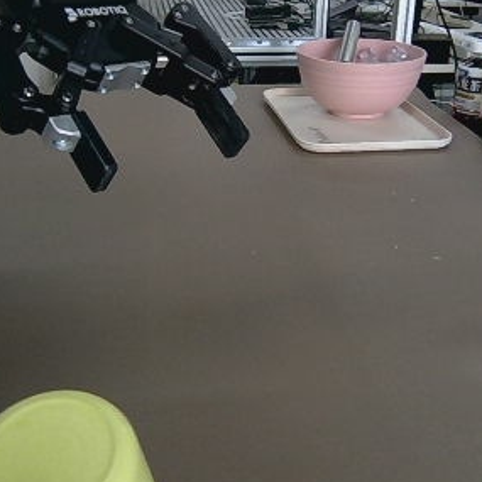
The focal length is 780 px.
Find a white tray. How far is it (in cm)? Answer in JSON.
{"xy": [406, 129], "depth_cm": 114.8}
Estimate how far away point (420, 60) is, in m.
1.16
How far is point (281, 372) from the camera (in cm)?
57.1
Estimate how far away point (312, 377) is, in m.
0.57
